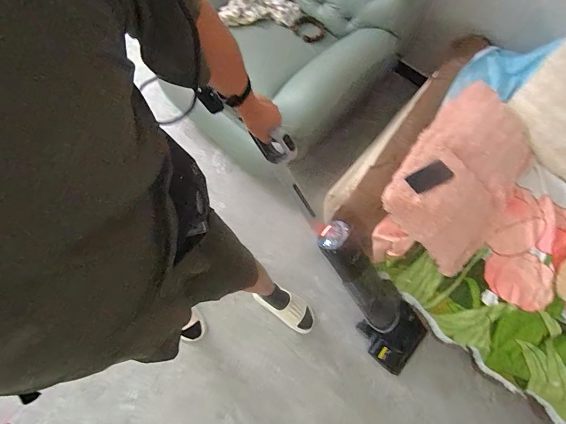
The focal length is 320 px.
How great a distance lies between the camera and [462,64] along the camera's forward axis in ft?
4.705

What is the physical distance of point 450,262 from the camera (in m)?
1.173

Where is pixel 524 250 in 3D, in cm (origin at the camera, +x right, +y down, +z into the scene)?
(94.4, 14.9, 125.0)

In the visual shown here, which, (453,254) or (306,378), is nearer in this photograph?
(453,254)

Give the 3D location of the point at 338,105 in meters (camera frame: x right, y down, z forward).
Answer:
(0.305, -0.590, 1.771)

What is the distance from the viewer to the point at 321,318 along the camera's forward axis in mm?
1491

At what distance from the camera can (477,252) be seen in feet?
3.986

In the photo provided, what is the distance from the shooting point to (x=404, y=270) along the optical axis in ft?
3.877

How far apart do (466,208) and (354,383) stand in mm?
843

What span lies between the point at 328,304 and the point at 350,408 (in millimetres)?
425

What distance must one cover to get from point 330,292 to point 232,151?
33.59 inches

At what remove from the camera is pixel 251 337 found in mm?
1420

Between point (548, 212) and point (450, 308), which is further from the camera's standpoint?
point (548, 212)

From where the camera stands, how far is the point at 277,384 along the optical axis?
4.510ft

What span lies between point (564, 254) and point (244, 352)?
53.00 inches

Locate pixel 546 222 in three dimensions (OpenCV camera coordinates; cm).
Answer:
(106.4, 4.2, 129.2)

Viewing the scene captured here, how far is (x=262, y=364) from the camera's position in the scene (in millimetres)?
1387

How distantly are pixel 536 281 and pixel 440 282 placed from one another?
36.0 cm

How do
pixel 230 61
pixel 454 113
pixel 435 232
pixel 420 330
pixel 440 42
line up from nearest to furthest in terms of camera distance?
pixel 230 61, pixel 435 232, pixel 454 113, pixel 420 330, pixel 440 42

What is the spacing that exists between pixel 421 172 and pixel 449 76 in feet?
1.900

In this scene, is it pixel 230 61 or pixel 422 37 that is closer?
pixel 230 61

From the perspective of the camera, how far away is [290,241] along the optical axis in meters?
1.609

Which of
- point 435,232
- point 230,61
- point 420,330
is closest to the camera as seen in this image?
point 230,61
